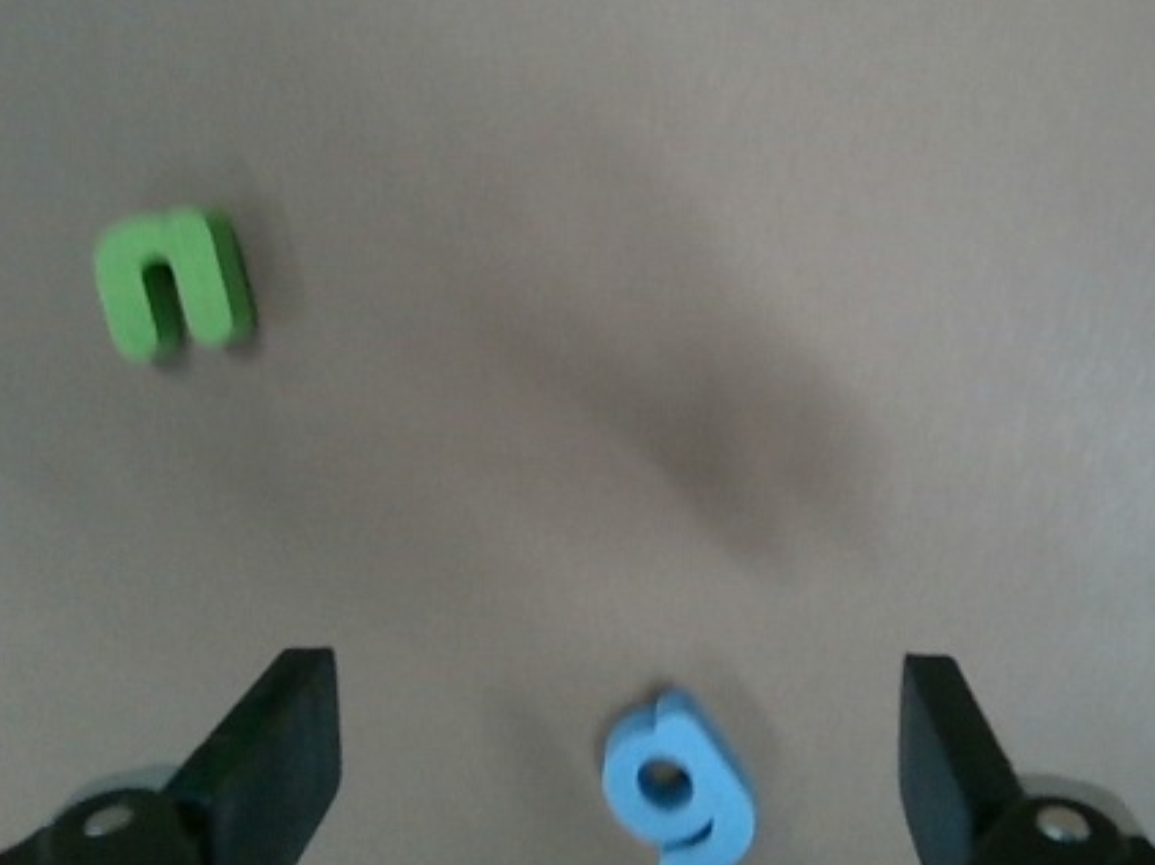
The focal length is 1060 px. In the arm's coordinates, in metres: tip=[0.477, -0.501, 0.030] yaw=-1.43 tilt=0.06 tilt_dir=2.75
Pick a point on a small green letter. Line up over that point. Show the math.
Small green letter: pixel (168, 269)
Going straight down, the gripper lands at: (636, 622)
Error right in the image ~ -0.083 m
Error up in the image ~ 0.069 m
Image right, in the arm's axes = (cos(yaw), sin(yaw)) = (cos(-1.43), sin(-1.43)) = (0.140, -0.990)
Image up, in the arm's axes = (-sin(yaw), cos(yaw)) = (0.990, 0.140)
Move = error right * image right + error up * image up = -0.083 * (0.140, -0.990) + 0.069 * (0.990, 0.140) = (0.057, 0.092) m
New position = tip + move = (0.477, -0.501) + (0.057, 0.092) = (0.534, -0.409) m
Distance to move = sqrt(0.057**2 + 0.092**2) = 0.108 m
Lined up before the move (within 0.02 m)? 0.108 >= 0.02, so no
